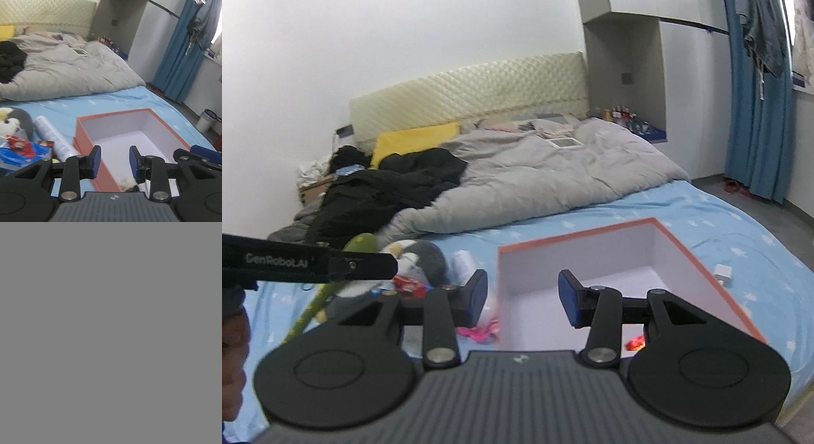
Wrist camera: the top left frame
In camera coordinates, the orange box at (84, 132) has a depth of 40.6 centimetres.
Between the rumpled grey duvet at (66, 74) and the penguin plush at (10, 119), the more distant from the lens is the rumpled grey duvet.
In this photo, of pixel (58, 73) and pixel (108, 183), the one closer to the camera is pixel (108, 183).
A straight line from pixel (197, 132) to the blue star-print bed at (115, 103) would be 50.0 centimetres long.
The distance of the rumpled grey duvet at (66, 74) from the penguin plush at (10, 119) is about 36.9 centimetres.
